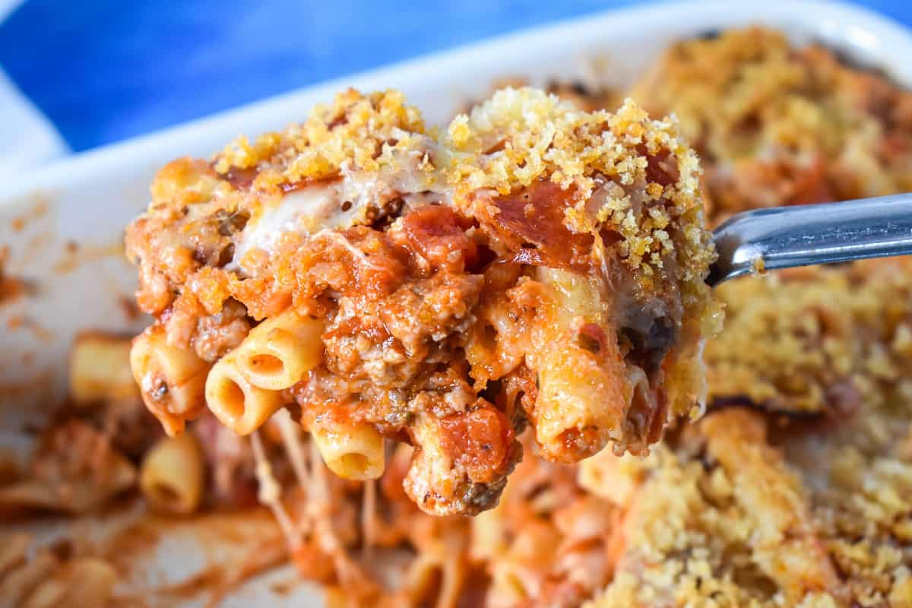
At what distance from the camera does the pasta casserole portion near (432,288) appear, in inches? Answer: ~8.1 in
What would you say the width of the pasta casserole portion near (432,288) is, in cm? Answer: ~9.0 cm
